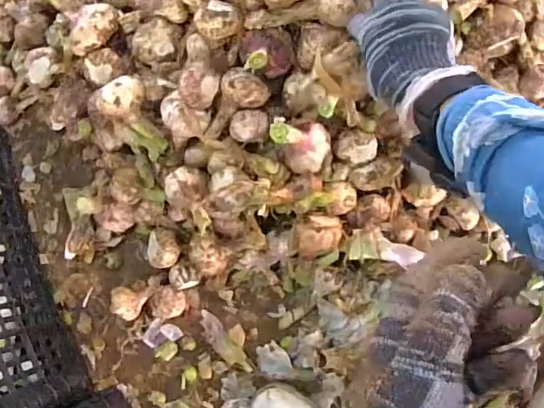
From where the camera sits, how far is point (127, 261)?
665 millimetres

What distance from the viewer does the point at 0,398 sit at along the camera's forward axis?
0.440m

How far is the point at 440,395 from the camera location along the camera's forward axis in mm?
173

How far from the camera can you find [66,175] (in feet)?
2.220

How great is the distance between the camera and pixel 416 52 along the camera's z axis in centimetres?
38.0

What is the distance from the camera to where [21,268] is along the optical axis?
62.5cm

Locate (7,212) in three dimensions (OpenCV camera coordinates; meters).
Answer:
(-0.387, 0.017, 0.636)

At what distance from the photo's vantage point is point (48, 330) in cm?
61.6

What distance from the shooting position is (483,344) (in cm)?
24.3

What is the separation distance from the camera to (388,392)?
18.3 cm
